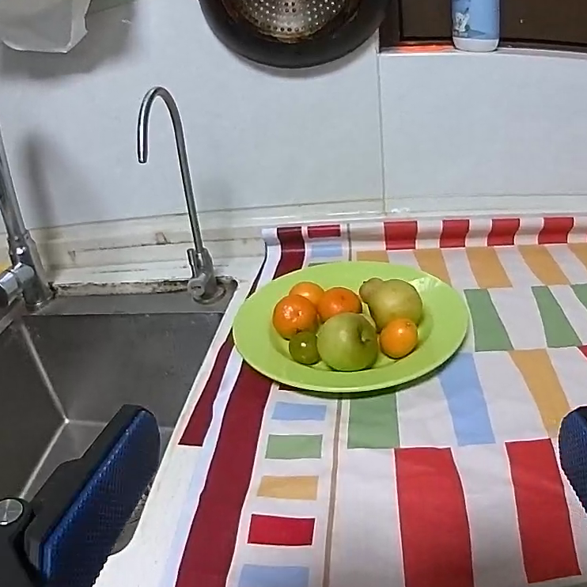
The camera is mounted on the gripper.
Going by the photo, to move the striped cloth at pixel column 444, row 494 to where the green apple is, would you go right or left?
left
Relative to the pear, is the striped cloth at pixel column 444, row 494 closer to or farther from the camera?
closer
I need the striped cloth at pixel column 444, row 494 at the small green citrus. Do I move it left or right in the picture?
left
